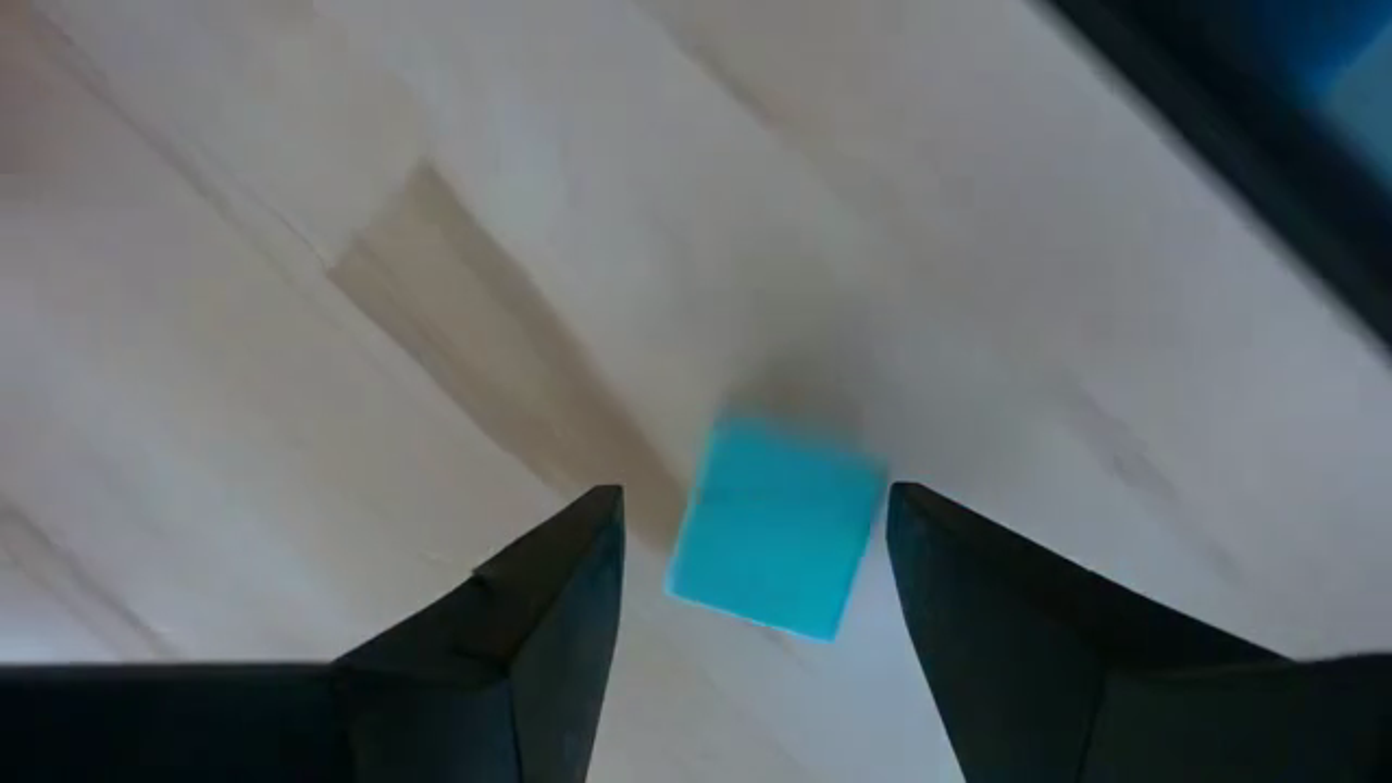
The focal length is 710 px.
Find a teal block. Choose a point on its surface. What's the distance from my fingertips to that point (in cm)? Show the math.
Where the fingertips would meet: pixel (765, 520), depth ~ 11.0 cm
Teal block: pixel (777, 529), depth ~ 11.6 cm
Forward = object depth - fingertip depth = 11.6 - 11.0 = 0.6 cm
Right of the fingertips ~ 0.3 cm
Down from the fingertips ~ 0.3 cm
Distance = sqrt(forward**2 + right**2 + down**2) = sqrt(0.6**2 + 0.3**2 + 0.3**2) = 0.7 cm
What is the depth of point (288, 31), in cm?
14.8
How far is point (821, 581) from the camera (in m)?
0.117
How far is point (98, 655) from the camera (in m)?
0.159
